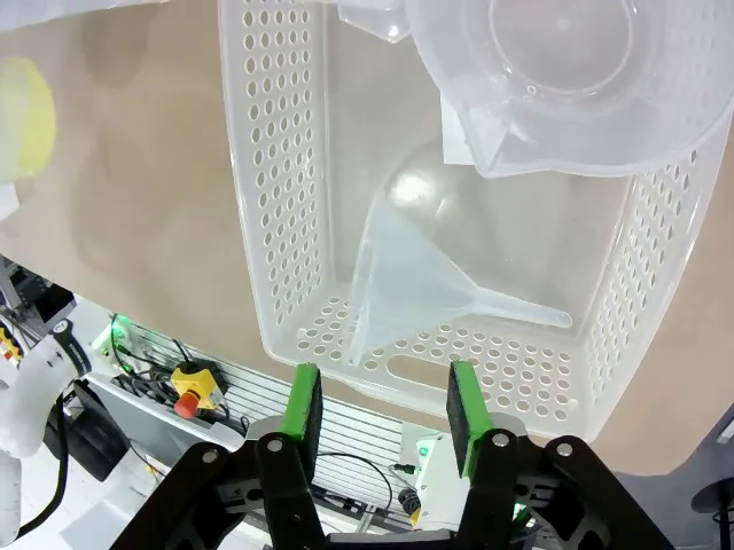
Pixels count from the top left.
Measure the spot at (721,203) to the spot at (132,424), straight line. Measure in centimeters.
Roughly 128.3 centimeters

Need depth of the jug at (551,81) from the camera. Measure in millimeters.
Roughly 188 millimeters

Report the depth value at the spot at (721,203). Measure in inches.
Roughly 7.0 inches

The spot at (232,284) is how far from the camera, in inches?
Roughly 14.4 inches

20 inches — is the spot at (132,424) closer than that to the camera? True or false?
False

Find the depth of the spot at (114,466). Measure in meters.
Roughly 2.105 meters

